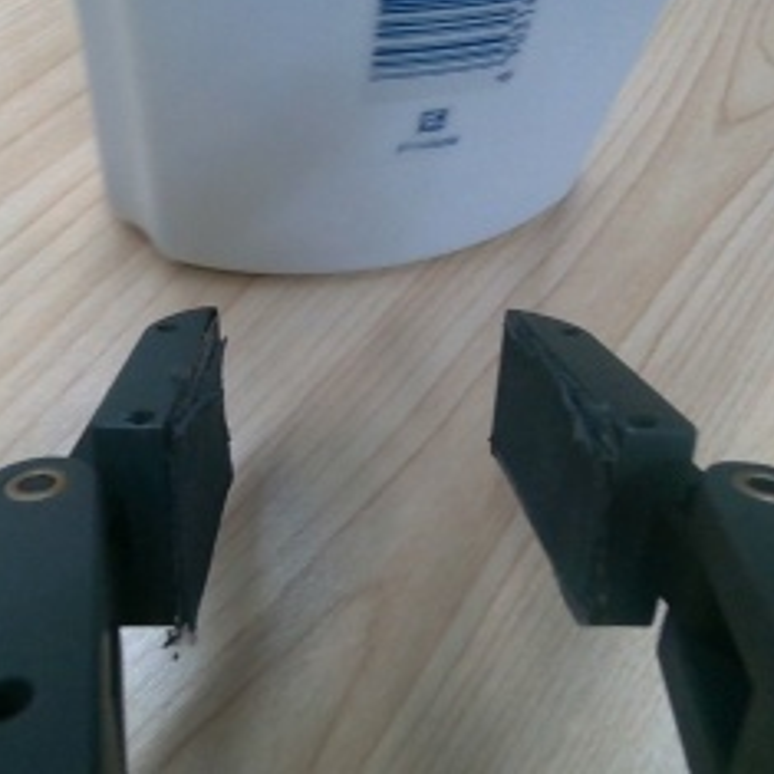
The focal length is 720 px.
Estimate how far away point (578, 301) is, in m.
0.15
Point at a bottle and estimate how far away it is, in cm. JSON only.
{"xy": [347, 123], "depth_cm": 11.3}
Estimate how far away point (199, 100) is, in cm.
10.9
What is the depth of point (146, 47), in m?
0.10
